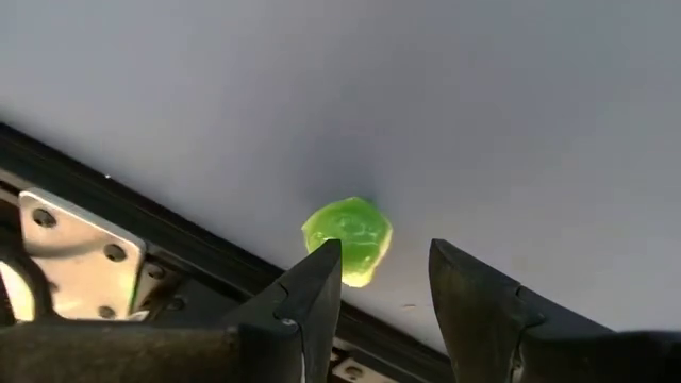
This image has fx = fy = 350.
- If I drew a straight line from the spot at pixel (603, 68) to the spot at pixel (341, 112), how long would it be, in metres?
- 0.078 metres
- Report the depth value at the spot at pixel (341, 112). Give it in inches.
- 4.7 inches
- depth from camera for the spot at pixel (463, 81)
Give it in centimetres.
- 10.6 centimetres
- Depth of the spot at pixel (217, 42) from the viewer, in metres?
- 0.112 metres
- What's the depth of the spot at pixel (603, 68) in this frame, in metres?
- 0.097 metres
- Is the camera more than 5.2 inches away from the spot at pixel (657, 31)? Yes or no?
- no
